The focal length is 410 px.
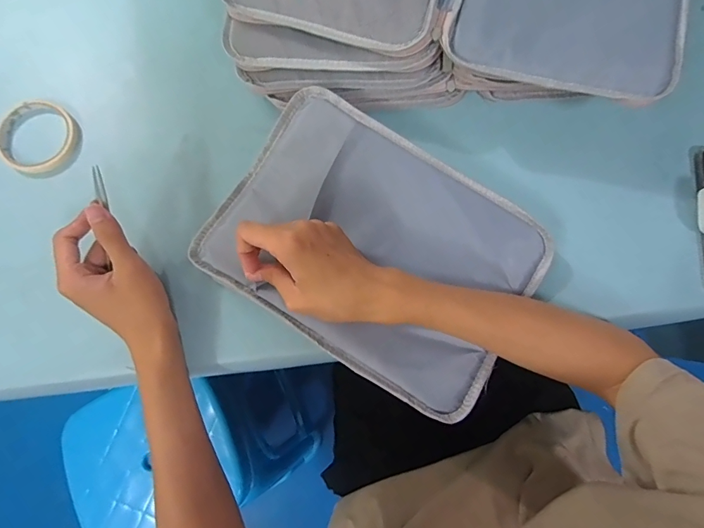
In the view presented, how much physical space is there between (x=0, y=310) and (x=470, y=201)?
0.524 metres

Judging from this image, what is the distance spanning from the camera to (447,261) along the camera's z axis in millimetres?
414

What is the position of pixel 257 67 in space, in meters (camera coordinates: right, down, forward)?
(-0.099, -0.209, 0.435)

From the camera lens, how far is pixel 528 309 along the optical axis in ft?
1.220

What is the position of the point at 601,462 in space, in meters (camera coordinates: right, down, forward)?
(0.332, 0.264, 0.530)

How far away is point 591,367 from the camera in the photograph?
35.7 cm

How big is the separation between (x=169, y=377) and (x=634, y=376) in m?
0.422

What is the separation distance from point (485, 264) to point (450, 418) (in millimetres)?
154

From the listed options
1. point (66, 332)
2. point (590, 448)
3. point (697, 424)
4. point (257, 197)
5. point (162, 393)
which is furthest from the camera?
point (590, 448)

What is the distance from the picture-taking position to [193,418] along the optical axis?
1.315 ft

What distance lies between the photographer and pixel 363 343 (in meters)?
0.392

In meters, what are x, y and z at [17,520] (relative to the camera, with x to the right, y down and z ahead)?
(-0.911, 0.699, 1.139)

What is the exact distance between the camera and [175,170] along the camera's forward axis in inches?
18.95

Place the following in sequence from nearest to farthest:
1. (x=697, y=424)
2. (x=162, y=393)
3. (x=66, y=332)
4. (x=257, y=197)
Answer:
(x=697, y=424) → (x=162, y=393) → (x=257, y=197) → (x=66, y=332)

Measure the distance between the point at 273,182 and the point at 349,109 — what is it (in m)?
0.110

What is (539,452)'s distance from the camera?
52.2 centimetres

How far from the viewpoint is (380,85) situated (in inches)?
17.51

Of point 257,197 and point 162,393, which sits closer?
point 162,393

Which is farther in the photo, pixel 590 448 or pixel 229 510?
pixel 590 448

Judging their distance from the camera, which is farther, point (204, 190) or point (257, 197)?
point (204, 190)

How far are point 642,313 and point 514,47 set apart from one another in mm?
306

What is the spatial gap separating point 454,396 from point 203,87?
0.457 meters

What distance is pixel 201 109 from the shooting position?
0.496 meters
